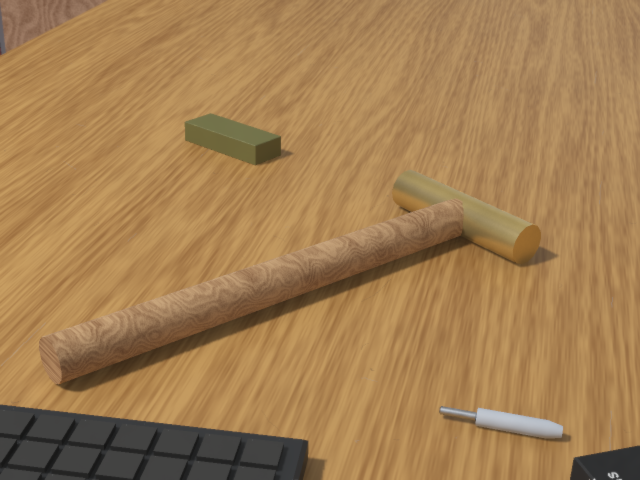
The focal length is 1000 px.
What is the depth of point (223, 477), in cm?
41.3
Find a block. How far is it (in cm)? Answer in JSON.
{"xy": [233, 138], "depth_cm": 77.2}
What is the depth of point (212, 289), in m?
0.54
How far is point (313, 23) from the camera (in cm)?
116.6
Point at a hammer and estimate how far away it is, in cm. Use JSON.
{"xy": [290, 276], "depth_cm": 56.5}
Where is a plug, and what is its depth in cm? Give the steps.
Position in the image: (508, 422)
Endpoints: (439, 409), (561, 431)
Apparent size = sqrt((561 - 439)^2 + (431 - 409)^2) = 124 px
Real size: about 5.7 cm
Depth = focal length * real size / apparent size = 1000 * 5.7 / 124 = 46.0 cm
